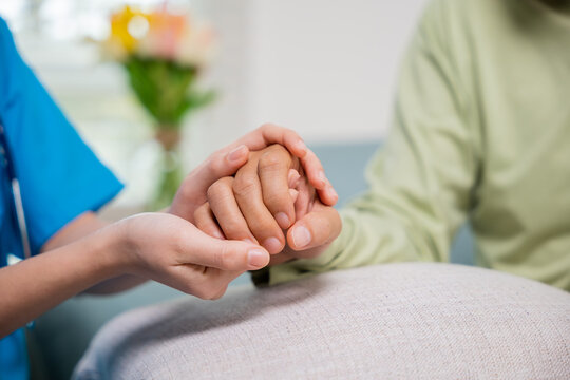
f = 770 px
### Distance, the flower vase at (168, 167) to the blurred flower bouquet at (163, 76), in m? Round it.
0.20 metres

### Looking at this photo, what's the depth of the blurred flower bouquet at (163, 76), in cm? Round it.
158 centimetres

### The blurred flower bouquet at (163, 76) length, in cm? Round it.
39 centimetres

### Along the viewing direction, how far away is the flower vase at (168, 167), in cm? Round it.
165 centimetres

